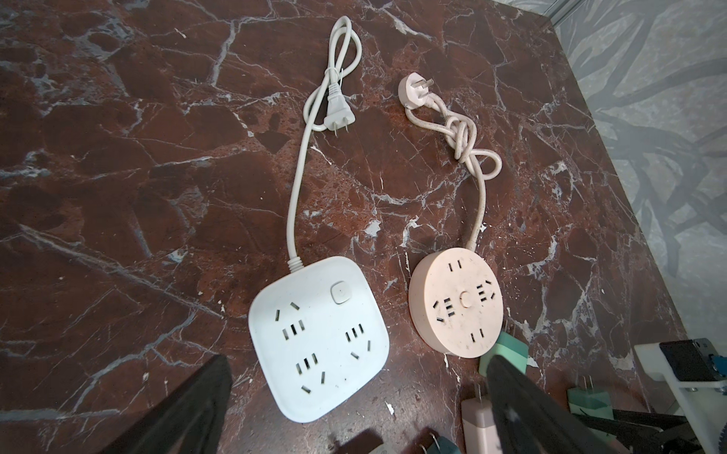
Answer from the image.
<question>If a card slides sideways across the lens and the white square power strip near (318, 338) is still visible after the pink round power strip near (456, 303) is hidden, which side did the card come from, right or left?</question>
<answer>Right.</answer>
<question>If the image were wrongly displayed as its mirror image, which way would one look from the pink round power strip near (456, 303) to find the white square power strip near (318, 338), left or right?</question>
<answer>Right.</answer>
